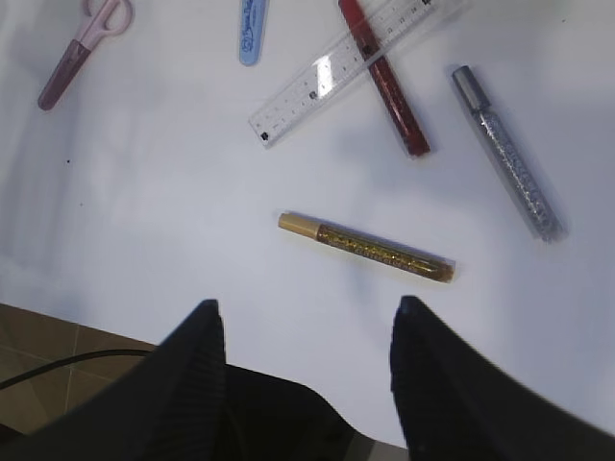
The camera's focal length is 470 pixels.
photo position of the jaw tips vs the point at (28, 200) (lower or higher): Lower.
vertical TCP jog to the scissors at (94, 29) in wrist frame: Up 4.7 centimetres.
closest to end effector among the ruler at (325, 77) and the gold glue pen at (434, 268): The gold glue pen.
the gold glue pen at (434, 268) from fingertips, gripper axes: Right 9.1 centimetres, down 9.4 centimetres and forward 17.4 centimetres.
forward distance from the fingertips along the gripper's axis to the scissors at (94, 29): 34.6 centimetres.
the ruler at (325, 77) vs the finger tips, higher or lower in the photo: Higher.
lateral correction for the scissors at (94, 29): Left 17.6 centimetres.
